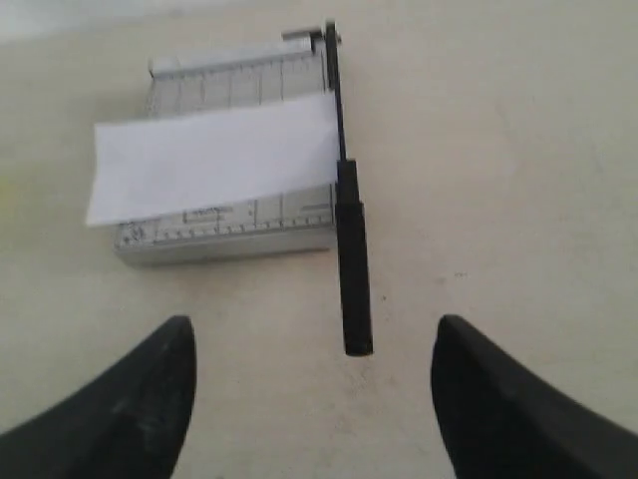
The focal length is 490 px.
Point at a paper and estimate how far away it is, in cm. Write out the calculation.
Location: (202, 160)
Edge pixels: (96, 175), (338, 141)
Span in the image = sqrt((338 - 96)**2 + (175 - 141)**2) = 244 px
Real span ~ 21.0 cm
Depth = focal length * real span / span in the image = 490 * 21.0 / 244 = 42.2 cm
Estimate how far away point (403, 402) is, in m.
0.329
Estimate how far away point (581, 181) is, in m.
0.396
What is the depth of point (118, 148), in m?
0.435
